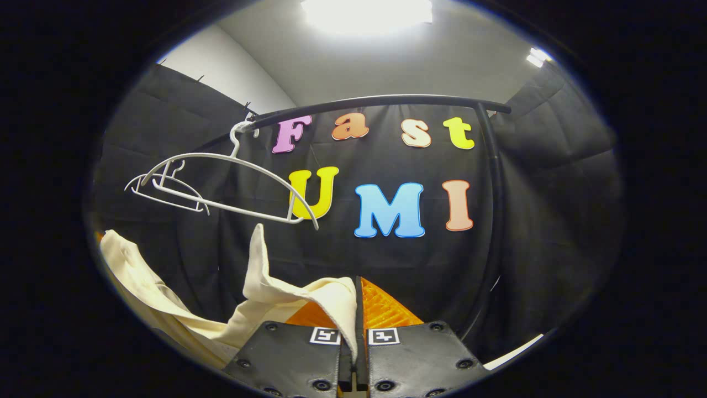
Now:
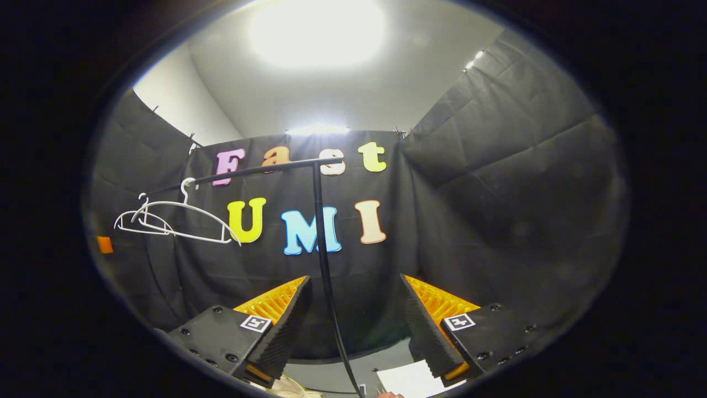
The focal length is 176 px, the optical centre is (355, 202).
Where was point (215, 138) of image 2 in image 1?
[274, 109]
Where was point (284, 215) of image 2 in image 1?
[359, 189]
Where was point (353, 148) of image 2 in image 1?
[437, 121]
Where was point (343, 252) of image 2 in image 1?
[424, 239]
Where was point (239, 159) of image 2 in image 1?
[305, 125]
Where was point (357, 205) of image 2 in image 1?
[444, 185]
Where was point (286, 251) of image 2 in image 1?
[357, 232]
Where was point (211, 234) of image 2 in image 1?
[266, 208]
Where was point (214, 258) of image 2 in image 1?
[264, 237]
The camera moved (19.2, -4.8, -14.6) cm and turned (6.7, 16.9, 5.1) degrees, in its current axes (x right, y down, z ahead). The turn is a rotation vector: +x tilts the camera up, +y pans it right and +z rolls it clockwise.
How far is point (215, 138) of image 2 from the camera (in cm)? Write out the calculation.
Same point in image 1: (274, 109)
Lens distortion: too large to triangulate
Depth by eye ≈ 172.2 cm
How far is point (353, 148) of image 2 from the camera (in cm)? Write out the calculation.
Same point in image 1: (437, 121)
Lens distortion: too large to triangulate
Depth by eye ≈ 123.5 cm
